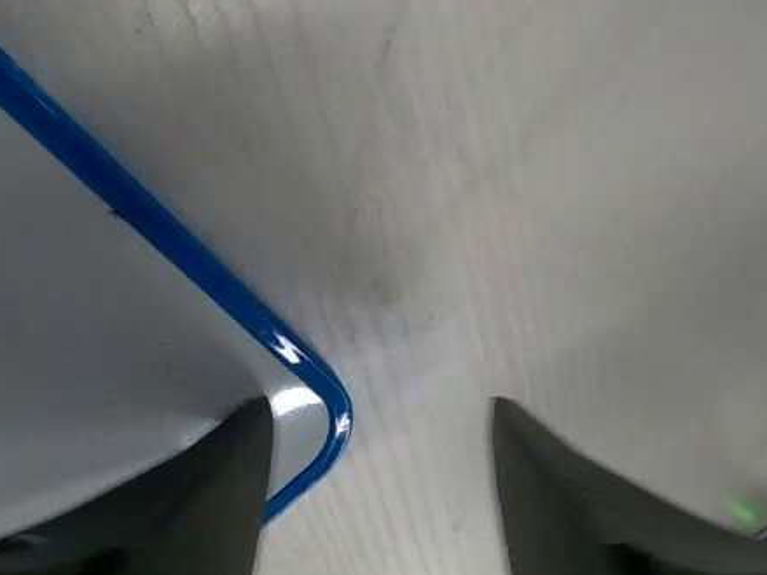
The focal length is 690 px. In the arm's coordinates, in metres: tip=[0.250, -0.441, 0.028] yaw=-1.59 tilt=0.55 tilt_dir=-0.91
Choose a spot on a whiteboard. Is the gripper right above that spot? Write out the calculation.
Whiteboard: at (35, 336)
Where the gripper would land: (348, 367)
Gap right in the image ≈ -0.063 m
Gap up in the image ≈ 0.026 m
Image right, in the arm's axes = (cos(yaw), sin(yaw)) = (cos(-1.59), sin(-1.59)) = (-0.019, -1.000)
Image up, in the arm's axes = (-sin(yaw), cos(yaw)) = (1.000, -0.019)
Move = gap right × image right + gap up × image up = -0.063 × (-0.019, -1.000) + 0.026 × (1.000, -0.019) = (0.027, 0.063) m
New position = tip + move = (0.250, -0.441) + (0.027, 0.063) = (0.277, -0.378) m
Length of the move = √(0.027² + 0.063²) = 0.069 m
Lined up (within 0.02 m)? 0.069 ≥ 0.02, so no
